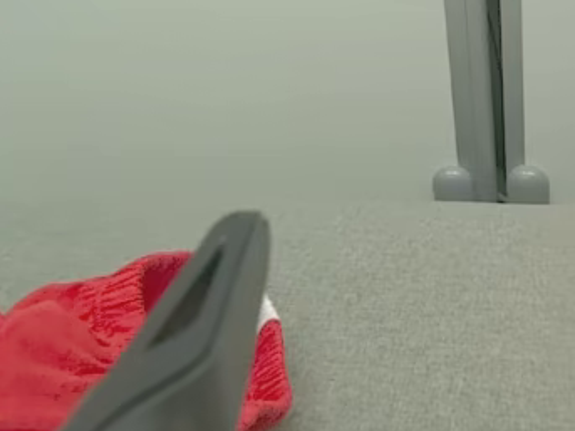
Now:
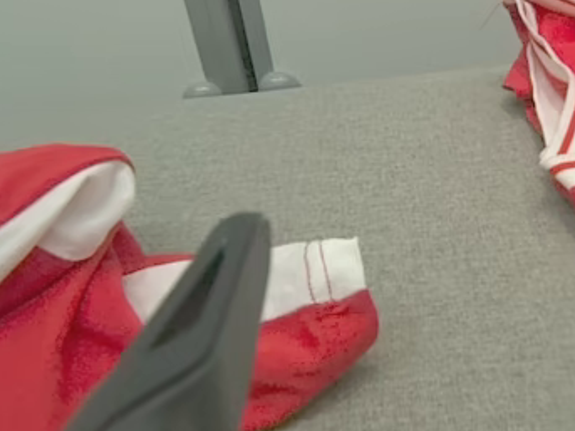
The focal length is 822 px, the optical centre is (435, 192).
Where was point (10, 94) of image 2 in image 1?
[279, 155]
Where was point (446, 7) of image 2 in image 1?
out of view
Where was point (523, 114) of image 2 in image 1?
out of view
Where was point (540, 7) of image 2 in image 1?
out of view
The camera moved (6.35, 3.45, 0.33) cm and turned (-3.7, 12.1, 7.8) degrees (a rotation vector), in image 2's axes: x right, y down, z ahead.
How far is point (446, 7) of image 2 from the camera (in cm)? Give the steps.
In image 1: out of view, so can't triangulate
Depth by eye: about 72.4 cm
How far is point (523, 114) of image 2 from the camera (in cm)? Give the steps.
In image 1: out of view, so can't triangulate
Depth by eye: about 40.1 cm
